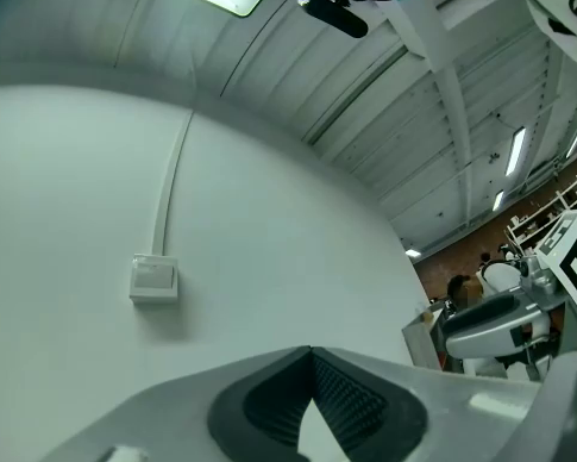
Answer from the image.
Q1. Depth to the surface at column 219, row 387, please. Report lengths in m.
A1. 0.052 metres.

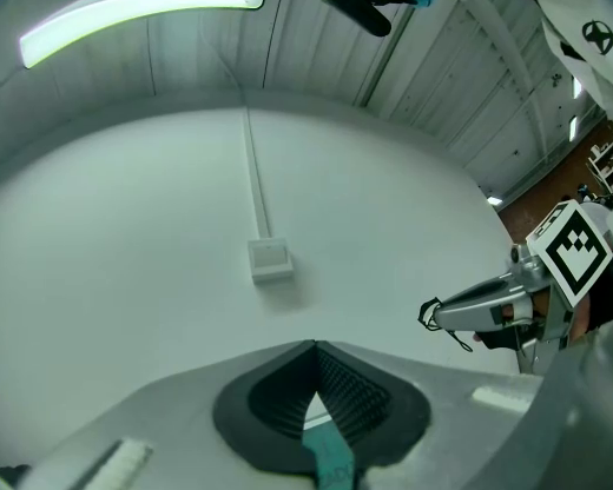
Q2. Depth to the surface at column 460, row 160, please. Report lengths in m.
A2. 1.839 metres.

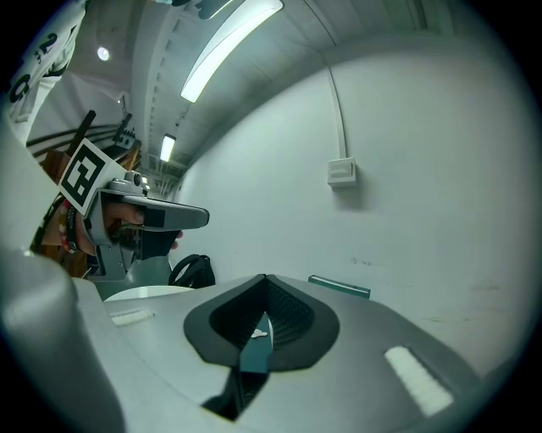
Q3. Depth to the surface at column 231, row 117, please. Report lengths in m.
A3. 1.333 metres.

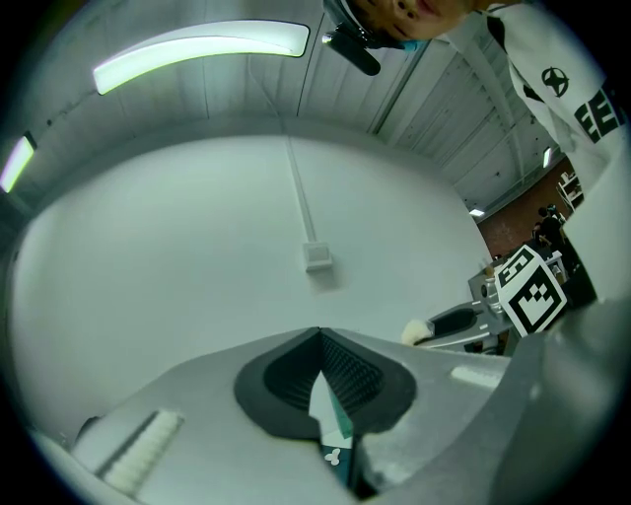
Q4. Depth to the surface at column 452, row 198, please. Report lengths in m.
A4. 1.173 metres.

